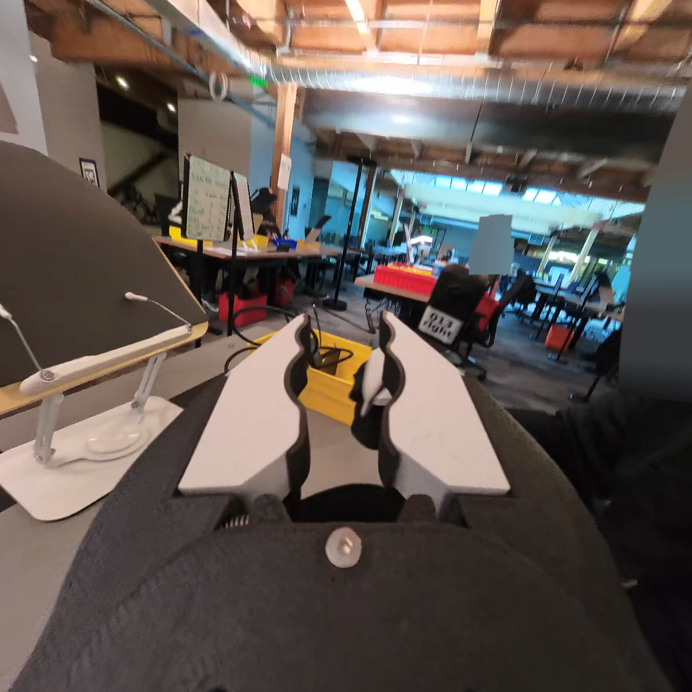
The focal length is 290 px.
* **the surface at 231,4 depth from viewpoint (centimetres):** 342.1
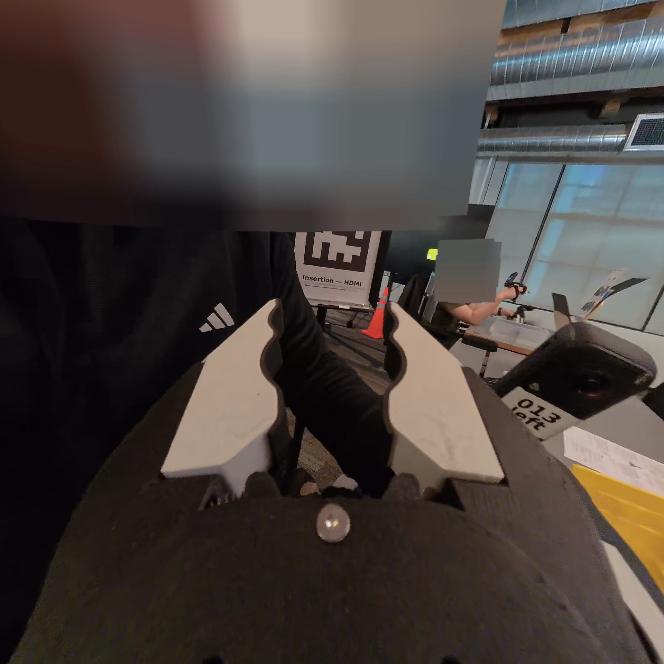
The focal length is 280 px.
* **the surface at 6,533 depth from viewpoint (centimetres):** 15.5
